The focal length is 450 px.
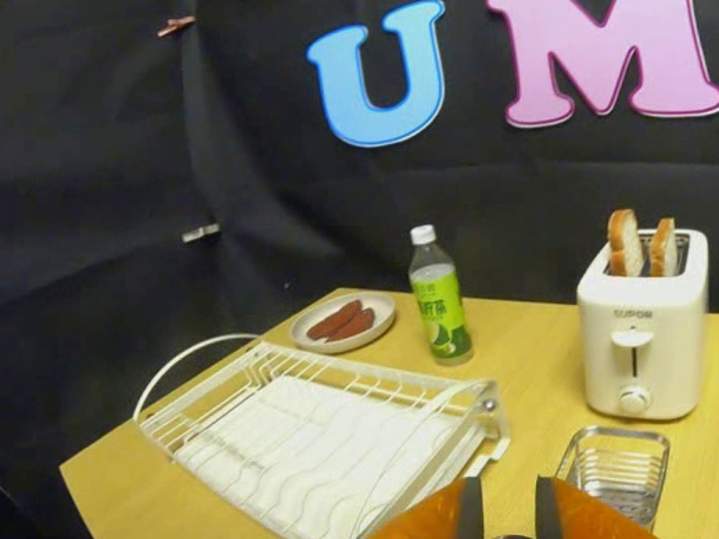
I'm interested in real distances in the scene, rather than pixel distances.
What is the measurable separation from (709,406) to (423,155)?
65.0 centimetres

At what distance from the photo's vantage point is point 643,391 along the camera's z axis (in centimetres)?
34.3

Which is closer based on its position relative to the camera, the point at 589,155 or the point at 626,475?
the point at 626,475

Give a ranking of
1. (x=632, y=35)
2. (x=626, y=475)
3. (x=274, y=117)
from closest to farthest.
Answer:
(x=626, y=475) < (x=632, y=35) < (x=274, y=117)

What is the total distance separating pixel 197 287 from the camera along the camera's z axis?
1.17 metres

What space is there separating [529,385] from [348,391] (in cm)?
24.5

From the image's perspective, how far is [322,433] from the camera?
0.51 m

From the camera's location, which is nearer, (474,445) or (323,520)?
(323,520)

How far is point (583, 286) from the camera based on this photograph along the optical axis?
37.8cm

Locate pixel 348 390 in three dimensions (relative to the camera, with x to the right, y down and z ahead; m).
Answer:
(-0.022, 0.186, 0.608)

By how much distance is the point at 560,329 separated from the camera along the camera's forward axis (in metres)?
0.61

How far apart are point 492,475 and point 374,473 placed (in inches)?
4.67

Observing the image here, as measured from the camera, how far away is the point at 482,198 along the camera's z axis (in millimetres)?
753

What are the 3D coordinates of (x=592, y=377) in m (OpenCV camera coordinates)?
(0.223, 0.123, 0.389)

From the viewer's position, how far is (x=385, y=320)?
74.5 cm

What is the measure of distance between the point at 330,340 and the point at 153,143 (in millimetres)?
802

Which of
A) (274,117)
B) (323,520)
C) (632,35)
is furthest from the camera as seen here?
(274,117)

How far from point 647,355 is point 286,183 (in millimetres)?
885

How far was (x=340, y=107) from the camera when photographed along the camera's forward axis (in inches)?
34.14

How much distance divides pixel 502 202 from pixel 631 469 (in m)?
0.56

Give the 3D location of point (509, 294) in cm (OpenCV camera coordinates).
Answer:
(27.0, 5.1, 79.1)

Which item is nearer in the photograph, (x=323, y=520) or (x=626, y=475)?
(x=626, y=475)

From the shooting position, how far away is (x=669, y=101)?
501mm
